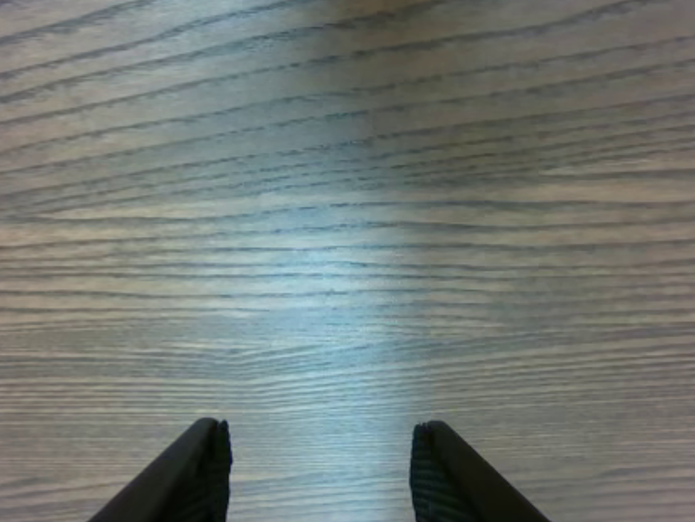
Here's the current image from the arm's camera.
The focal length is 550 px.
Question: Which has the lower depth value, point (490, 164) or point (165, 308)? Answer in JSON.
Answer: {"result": "point (490, 164)"}

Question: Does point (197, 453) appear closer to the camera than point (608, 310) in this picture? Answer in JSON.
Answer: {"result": true}

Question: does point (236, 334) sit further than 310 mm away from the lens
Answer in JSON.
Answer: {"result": false}

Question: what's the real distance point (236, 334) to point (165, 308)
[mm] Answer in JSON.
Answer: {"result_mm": 31}

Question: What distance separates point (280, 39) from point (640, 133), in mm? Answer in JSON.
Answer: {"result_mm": 115}

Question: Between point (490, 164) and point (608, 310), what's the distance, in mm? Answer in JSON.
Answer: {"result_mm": 82}

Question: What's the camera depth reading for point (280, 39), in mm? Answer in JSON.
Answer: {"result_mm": 159}

